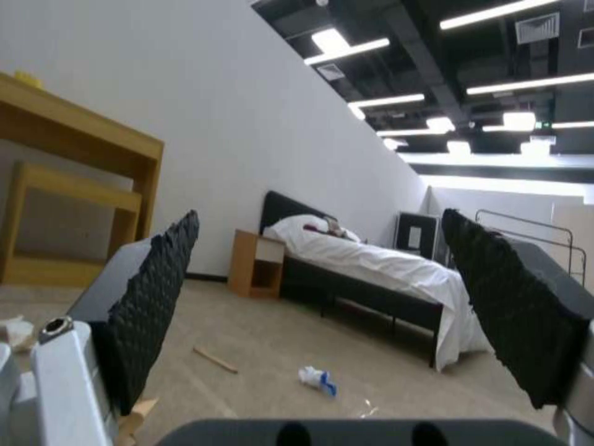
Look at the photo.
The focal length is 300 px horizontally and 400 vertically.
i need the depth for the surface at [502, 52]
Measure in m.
5.509
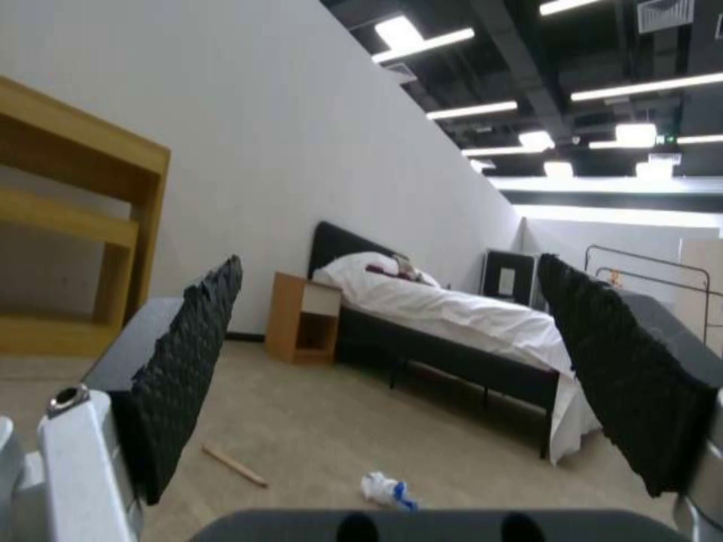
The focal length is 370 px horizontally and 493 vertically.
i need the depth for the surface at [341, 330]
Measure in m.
2.680
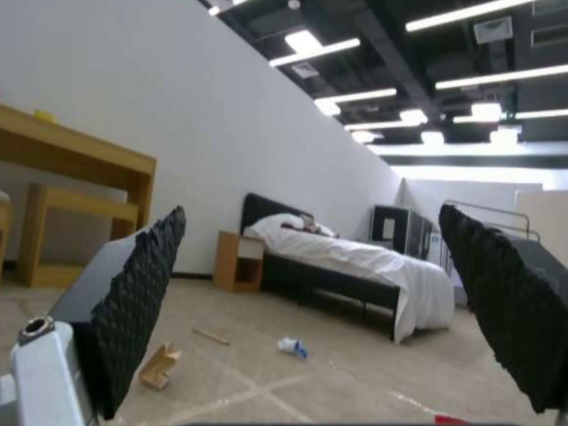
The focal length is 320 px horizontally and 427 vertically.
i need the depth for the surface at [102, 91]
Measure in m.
2.512
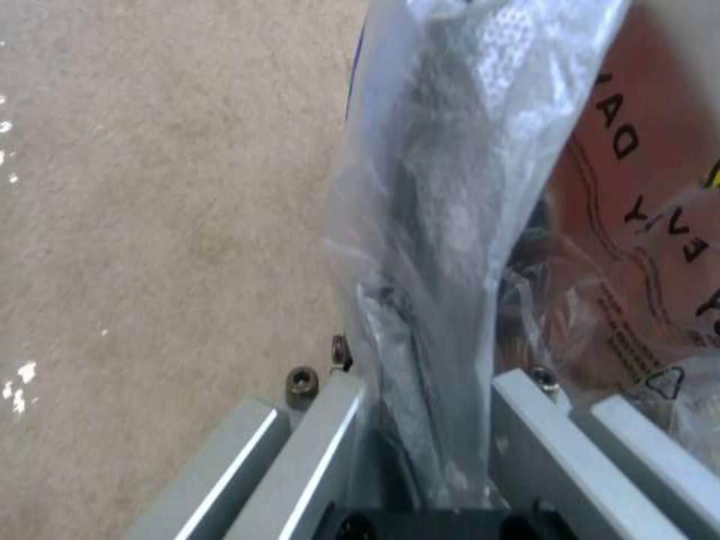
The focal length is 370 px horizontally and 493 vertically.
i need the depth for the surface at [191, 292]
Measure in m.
0.388
